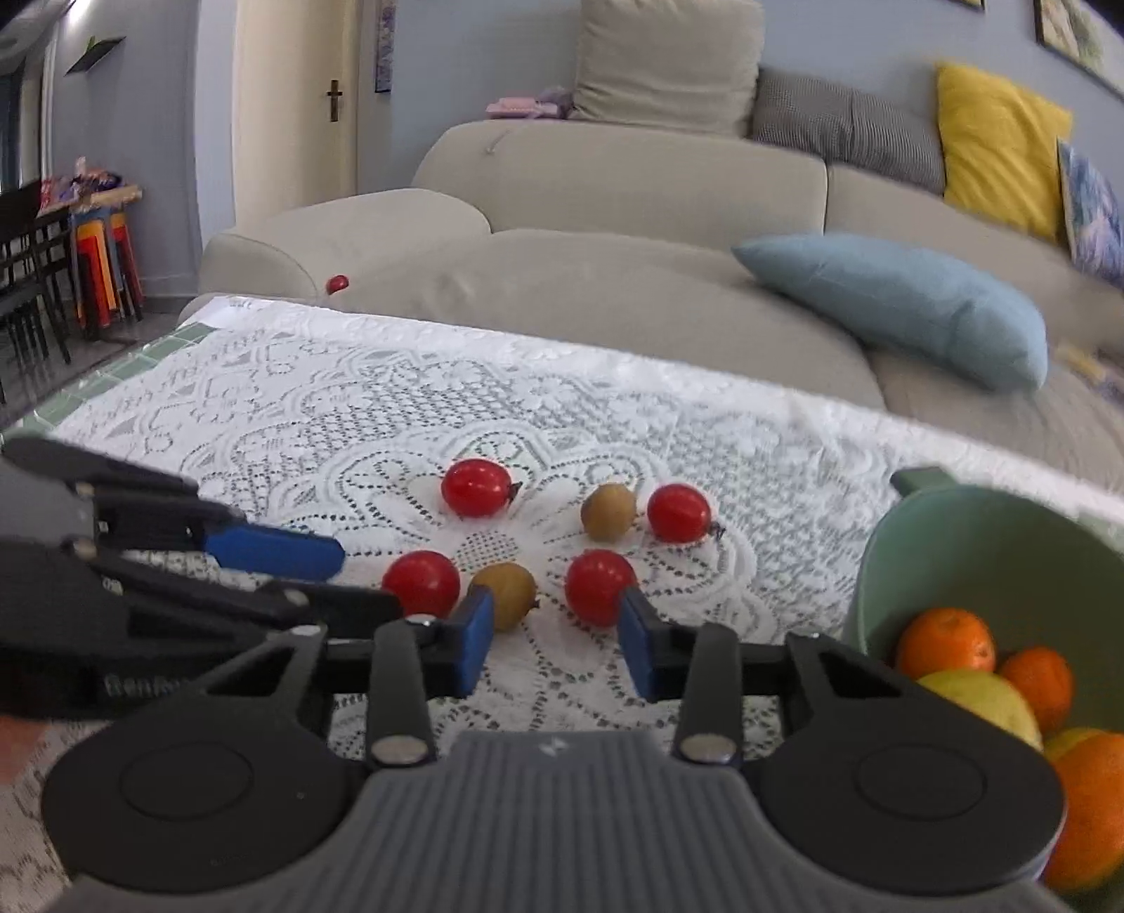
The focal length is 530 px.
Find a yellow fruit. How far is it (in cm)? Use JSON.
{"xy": [610, 508], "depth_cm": 24.2}
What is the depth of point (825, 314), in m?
0.609
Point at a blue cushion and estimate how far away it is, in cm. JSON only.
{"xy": [931, 305], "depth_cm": 48.1}
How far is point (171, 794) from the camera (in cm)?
3.8
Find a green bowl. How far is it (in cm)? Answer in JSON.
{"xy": [989, 553], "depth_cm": 16.3}
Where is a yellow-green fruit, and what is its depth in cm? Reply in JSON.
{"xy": [513, 588], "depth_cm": 19.7}
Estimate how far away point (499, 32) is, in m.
1.062
